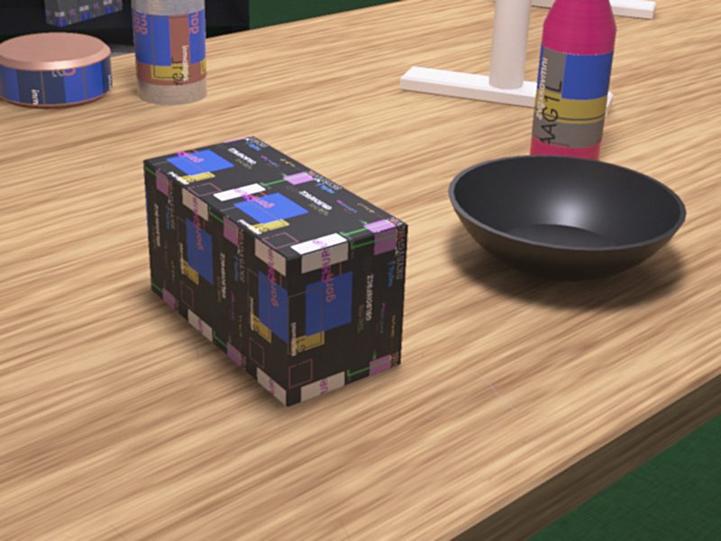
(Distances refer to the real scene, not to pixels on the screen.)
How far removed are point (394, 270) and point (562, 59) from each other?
0.280 meters

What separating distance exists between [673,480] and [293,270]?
1.555 metres

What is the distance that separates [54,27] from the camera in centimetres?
219.6

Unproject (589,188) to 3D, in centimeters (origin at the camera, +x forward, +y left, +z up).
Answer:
(65.3, -13.4, 4.8)

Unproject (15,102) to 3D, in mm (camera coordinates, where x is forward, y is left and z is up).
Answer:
(807, 249, 122)

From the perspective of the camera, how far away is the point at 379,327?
1.628 feet

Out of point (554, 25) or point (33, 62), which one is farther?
point (33, 62)

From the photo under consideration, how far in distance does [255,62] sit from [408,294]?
1.349 feet

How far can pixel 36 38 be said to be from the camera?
84.6cm

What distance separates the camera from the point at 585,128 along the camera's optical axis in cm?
72.4

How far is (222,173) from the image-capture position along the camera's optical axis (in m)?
0.525

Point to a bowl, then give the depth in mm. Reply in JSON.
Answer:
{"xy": [565, 215], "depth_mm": 651}

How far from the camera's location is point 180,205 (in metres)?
0.516

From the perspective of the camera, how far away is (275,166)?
53.5 centimetres

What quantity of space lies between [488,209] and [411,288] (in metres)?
0.086

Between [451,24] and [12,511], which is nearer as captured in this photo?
[12,511]

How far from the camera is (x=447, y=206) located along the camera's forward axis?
0.677 meters

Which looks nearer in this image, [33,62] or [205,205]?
[205,205]
